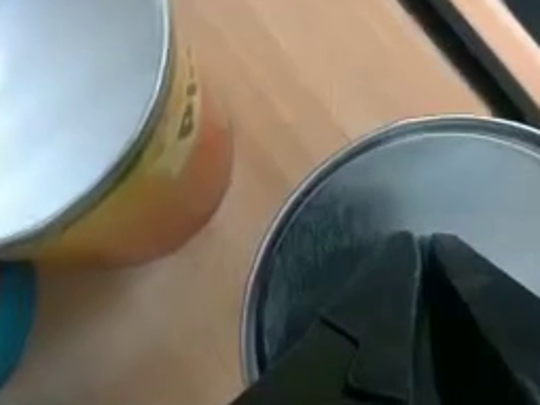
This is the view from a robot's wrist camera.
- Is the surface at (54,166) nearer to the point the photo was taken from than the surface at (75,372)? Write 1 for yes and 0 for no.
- 1
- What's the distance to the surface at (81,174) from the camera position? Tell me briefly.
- Depth: 10.7 centimetres.
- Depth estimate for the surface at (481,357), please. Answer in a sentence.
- It's roughly 7.4 centimetres from the lens.
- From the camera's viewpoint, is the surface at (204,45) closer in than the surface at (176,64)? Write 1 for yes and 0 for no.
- 0
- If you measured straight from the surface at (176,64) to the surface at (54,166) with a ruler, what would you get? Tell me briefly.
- About 2.6 centimetres, straight-line.
